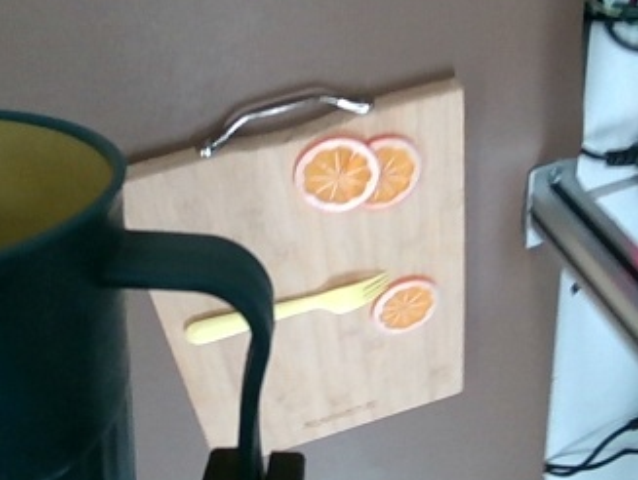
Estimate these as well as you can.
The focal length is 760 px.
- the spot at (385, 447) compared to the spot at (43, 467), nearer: spot at (43, 467)
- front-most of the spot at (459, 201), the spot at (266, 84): spot at (266, 84)
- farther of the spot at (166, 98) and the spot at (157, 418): spot at (157, 418)
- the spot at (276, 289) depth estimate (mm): 564
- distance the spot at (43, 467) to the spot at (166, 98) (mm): 368
